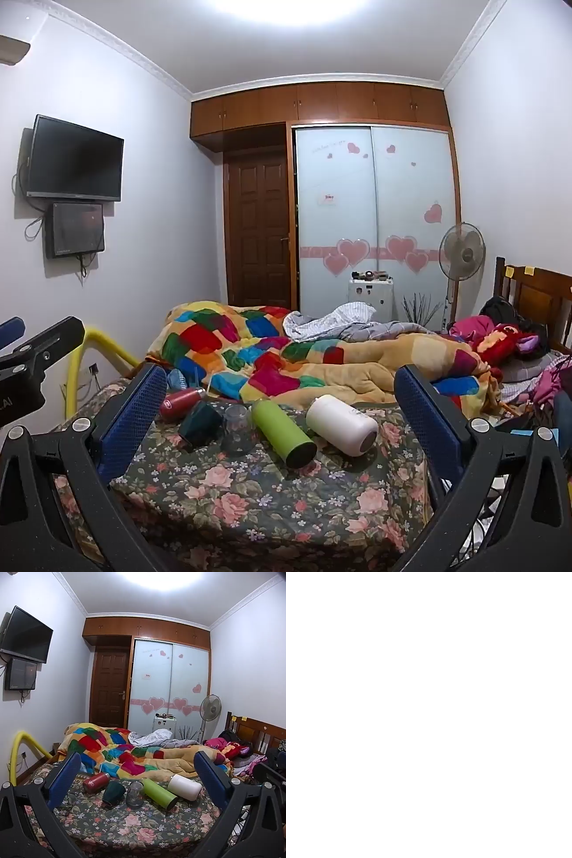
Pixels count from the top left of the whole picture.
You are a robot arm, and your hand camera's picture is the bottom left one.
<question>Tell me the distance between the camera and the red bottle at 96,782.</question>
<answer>0.48 metres</answer>
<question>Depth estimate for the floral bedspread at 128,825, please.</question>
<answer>0.33 metres</answer>
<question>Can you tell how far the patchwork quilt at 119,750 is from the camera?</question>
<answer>1.06 metres</answer>
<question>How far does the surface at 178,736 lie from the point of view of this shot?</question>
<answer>2.44 metres</answer>
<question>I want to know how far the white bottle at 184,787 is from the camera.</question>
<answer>0.46 metres</answer>
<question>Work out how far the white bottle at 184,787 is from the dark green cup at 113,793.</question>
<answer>0.27 metres</answer>
